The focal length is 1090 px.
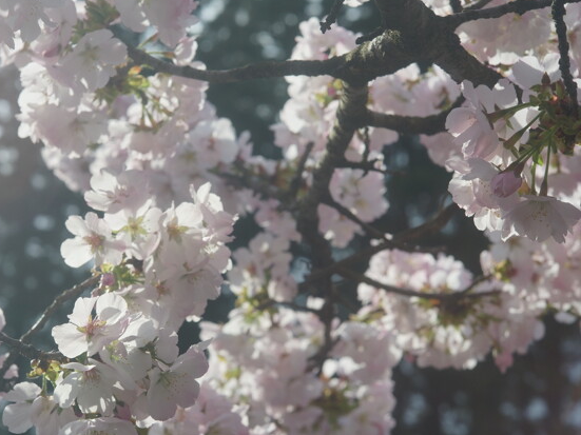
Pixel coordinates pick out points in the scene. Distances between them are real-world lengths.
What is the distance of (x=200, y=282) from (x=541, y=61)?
130 centimetres

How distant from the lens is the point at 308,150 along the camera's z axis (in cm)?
429

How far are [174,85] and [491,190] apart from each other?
1807 mm

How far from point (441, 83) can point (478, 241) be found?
12424 millimetres

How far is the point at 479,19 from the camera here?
11.0 ft

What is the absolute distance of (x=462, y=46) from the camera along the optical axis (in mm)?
3251

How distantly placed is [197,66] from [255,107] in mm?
14638

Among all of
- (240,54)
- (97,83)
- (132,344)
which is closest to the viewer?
(132,344)

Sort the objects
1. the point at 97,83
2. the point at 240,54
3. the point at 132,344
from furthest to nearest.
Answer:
the point at 240,54
the point at 97,83
the point at 132,344

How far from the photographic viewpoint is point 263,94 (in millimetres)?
18816

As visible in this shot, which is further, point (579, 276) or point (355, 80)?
point (579, 276)

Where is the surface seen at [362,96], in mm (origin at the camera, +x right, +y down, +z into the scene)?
(232, -394, 3592)

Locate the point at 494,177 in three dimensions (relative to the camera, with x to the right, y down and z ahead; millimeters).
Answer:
(430, -84, 2354)

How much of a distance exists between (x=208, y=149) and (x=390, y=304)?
107 cm

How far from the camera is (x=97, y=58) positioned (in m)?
3.33

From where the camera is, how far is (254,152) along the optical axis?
16.7m

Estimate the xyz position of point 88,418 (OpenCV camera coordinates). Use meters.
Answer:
(-0.47, 0.46, 2.47)

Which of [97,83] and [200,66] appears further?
[200,66]

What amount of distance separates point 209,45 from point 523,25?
14301mm

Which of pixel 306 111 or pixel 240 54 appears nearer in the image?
pixel 306 111

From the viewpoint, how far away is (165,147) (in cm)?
402

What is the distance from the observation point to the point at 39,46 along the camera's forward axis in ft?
11.2

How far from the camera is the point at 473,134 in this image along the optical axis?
2.42 meters
